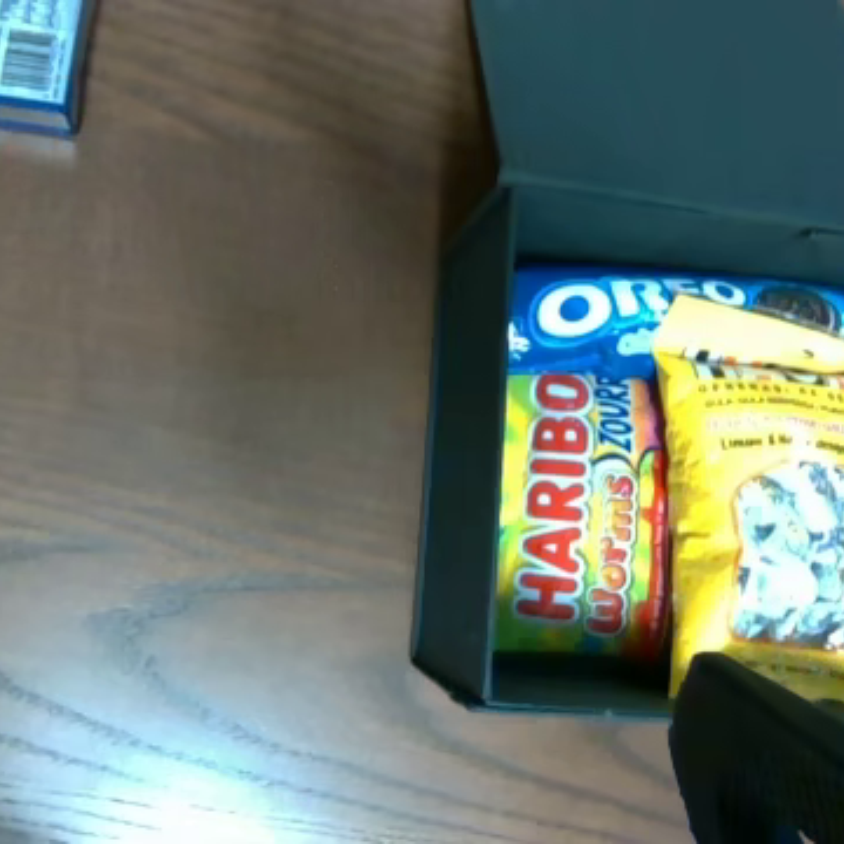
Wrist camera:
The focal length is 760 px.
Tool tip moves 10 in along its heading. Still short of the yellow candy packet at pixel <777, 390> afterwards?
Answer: no
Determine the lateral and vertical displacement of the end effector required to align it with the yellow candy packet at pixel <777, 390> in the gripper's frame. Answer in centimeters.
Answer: right: 18.1 cm; down: 4.7 cm
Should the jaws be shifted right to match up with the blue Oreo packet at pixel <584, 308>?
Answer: yes
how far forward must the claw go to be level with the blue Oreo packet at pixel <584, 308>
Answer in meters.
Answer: approx. 0.221 m
